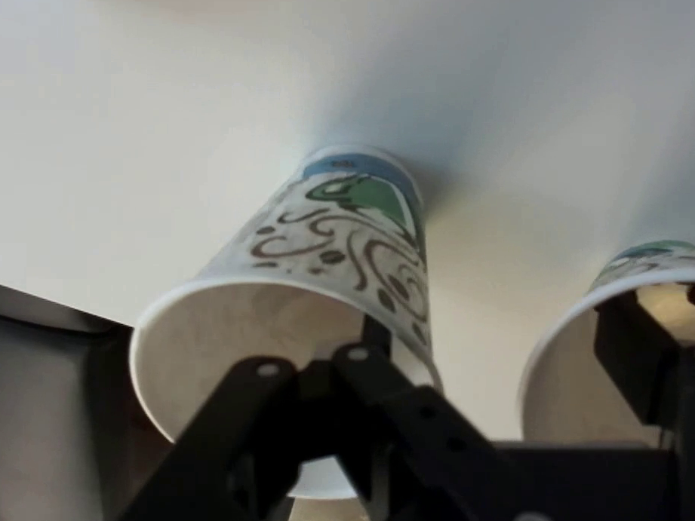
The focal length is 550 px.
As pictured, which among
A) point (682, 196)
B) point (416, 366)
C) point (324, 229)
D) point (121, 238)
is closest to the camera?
point (416, 366)

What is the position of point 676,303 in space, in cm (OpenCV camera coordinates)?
(14.2, 1.9, 22.9)

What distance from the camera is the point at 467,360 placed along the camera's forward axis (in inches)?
11.39

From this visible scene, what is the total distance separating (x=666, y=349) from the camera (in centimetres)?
12.3

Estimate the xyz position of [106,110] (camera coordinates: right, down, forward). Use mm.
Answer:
(-102, -64, 246)

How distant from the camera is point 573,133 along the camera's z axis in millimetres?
206

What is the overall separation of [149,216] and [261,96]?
0.298ft

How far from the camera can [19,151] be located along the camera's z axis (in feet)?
0.884

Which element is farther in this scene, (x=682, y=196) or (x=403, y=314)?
(x=682, y=196)

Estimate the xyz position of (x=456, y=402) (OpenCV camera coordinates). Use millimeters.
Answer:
(62, 81, 311)

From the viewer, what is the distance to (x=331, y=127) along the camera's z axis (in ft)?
0.743

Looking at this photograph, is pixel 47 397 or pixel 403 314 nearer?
pixel 403 314

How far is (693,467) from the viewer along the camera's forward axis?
0.250 feet

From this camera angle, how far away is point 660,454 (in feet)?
0.295

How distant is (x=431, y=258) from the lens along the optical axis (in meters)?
0.256

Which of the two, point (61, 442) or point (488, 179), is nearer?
point (488, 179)

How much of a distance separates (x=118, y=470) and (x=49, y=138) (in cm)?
97.2

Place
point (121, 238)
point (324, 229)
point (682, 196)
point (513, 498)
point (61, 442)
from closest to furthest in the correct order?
1. point (513, 498)
2. point (324, 229)
3. point (682, 196)
4. point (121, 238)
5. point (61, 442)

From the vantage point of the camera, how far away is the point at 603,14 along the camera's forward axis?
18.0 cm

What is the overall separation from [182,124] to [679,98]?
0.195 m

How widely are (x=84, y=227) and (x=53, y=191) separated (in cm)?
2.2

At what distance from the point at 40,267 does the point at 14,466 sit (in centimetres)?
86.1

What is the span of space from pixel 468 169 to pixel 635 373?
0.114 metres
